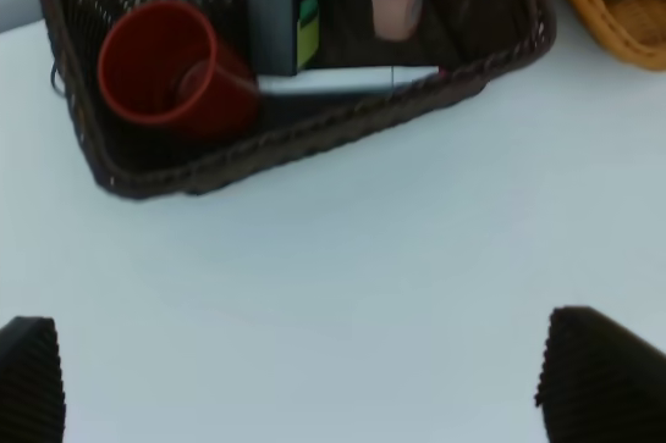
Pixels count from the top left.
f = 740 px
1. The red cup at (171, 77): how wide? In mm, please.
That'd be about 73 mm.
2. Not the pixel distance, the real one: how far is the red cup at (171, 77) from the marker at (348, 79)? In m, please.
Around 0.125 m, point to point.
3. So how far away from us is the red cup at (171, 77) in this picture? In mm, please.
Somewhere near 525 mm.
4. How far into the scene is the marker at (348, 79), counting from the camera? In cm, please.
52.0 cm, roughly.
